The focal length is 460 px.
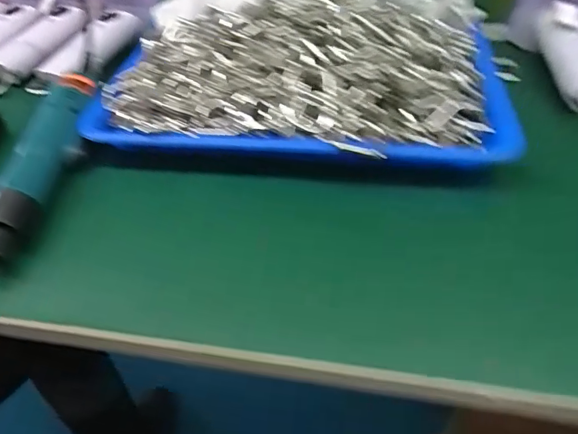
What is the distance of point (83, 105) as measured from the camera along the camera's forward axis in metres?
0.365

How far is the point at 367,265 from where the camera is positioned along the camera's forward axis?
0.445 meters

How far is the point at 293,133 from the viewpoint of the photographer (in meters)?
0.328

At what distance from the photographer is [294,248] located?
1.411 ft

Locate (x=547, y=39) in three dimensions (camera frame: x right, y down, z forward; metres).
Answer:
(0.223, -0.153, 0.405)

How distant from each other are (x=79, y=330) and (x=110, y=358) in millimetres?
517

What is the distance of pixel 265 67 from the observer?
0.348 m

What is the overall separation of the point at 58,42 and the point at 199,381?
0.524 meters

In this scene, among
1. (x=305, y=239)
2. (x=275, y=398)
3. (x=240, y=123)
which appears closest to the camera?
(x=240, y=123)

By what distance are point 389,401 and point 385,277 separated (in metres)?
0.298

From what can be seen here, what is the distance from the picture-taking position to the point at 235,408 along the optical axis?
0.703m

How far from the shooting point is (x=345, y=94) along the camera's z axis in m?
0.338

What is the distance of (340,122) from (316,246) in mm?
131

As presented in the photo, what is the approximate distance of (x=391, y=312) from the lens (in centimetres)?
47.4

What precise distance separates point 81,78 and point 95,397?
54.1cm

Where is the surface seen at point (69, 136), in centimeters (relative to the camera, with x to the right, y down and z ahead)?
(-17.3, -6.3, 35.2)

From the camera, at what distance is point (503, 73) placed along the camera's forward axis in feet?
1.329

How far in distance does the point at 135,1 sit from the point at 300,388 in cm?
55.4

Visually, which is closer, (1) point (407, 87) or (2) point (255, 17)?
(1) point (407, 87)

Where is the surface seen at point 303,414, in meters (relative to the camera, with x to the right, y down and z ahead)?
(0.020, 0.293, 0.681)

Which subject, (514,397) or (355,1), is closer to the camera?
(514,397)

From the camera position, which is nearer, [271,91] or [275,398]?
[271,91]

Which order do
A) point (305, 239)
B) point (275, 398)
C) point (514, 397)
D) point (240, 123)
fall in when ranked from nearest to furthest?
point (514, 397)
point (240, 123)
point (305, 239)
point (275, 398)
